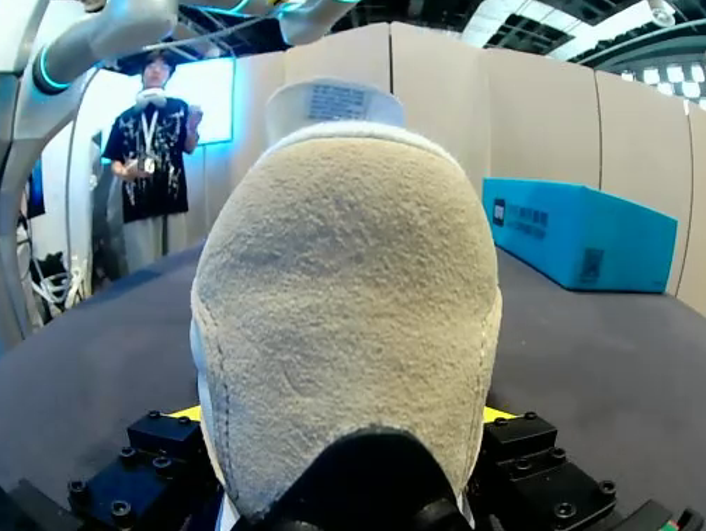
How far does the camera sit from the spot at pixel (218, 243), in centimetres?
The estimated depth of the spot at pixel (218, 243) from the camera is 6.1 centimetres.
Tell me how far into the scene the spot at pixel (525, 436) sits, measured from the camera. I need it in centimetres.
The spot at pixel (525, 436) is at a depth of 6.3 centimetres.
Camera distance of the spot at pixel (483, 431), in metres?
Along the camera's viewing axis, the spot at pixel (483, 431) is 0.073 metres out.
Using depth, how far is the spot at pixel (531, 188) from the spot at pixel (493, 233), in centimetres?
The vector from the spot at pixel (531, 188) to the spot at pixel (493, 233) has a length of 17.3 centimetres.
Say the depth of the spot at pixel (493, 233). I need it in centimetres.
The range from the camera to the spot at pixel (493, 233) is 57.9 centimetres.
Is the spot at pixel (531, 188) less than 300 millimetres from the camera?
no
